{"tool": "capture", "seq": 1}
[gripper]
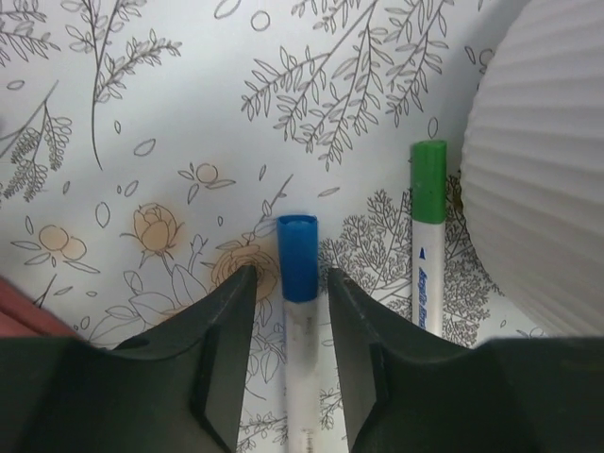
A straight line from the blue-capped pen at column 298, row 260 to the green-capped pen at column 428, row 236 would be 5.1 centimeters long.
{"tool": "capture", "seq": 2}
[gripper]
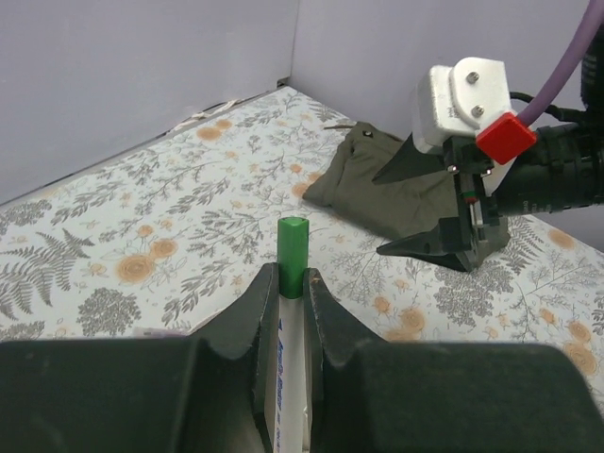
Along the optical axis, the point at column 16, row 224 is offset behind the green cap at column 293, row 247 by 29.7 centimeters.
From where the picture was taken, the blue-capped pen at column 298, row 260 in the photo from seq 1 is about 14.1 centimeters away.
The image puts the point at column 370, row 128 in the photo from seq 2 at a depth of 65.6 centimeters.
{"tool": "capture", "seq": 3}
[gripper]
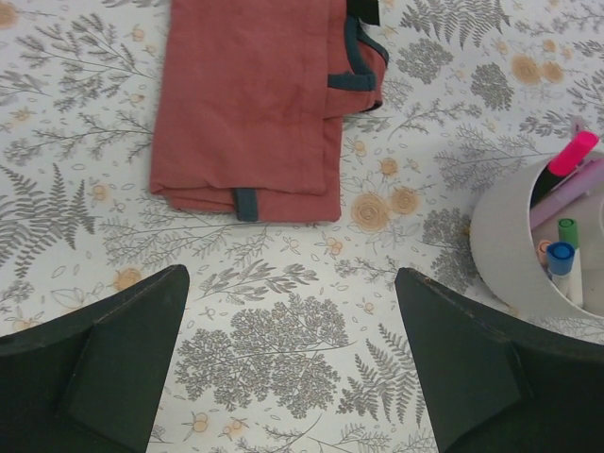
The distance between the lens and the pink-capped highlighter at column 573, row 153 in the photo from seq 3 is 29.0 centimeters.
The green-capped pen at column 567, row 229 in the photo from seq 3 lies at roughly 27.5 centimeters from the camera.
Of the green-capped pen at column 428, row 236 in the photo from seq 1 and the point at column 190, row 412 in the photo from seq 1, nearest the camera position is the point at column 190, row 412 in the photo from seq 1.
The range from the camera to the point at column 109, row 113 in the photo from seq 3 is 33.7 centimeters.
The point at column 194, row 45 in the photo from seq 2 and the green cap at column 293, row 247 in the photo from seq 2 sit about 57.6 centimeters from each other.
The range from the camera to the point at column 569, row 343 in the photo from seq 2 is 44.1 centimeters.
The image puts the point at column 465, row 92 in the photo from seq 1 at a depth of 13.6 centimeters.
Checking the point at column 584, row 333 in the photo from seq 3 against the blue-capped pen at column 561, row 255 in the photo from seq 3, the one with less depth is the blue-capped pen at column 561, row 255 in the photo from seq 3.
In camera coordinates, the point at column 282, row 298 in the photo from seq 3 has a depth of 33.9 centimeters.
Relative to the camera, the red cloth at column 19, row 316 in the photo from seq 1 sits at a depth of 13.7 centimeters.
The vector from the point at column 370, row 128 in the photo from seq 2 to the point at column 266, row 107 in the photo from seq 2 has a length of 20.4 centimeters.
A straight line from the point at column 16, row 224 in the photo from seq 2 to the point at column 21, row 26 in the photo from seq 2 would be 22.2 centimeters long.
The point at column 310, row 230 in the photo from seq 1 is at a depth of 13.9 centimeters.
